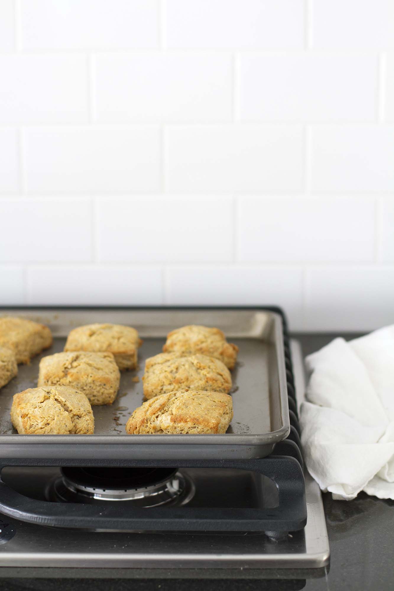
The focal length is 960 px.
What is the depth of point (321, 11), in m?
0.938
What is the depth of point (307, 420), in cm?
78.8
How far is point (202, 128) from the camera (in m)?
0.972
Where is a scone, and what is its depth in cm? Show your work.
Pixel: (183, 413)
Endpoints: (127, 421), (231, 408)
Apparent size = √((231 - 127)² + (421 - 408)²) = 105 px
Real size ≈ 8.0 cm
Distance from the camera = focal length × real size / apparent size = 960 × 8.0 / 105 = 73.1 cm
